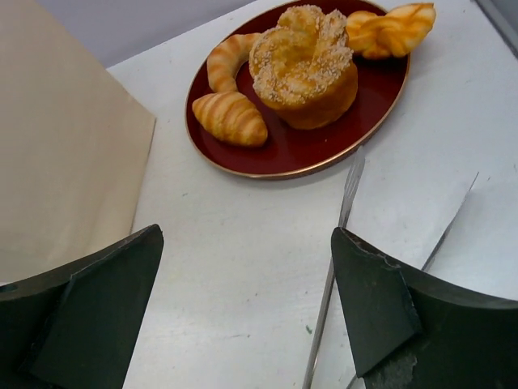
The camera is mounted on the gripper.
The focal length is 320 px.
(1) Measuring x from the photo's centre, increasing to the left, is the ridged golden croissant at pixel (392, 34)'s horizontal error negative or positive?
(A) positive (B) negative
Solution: (B)
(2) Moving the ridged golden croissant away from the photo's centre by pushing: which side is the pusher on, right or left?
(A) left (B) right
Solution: (A)
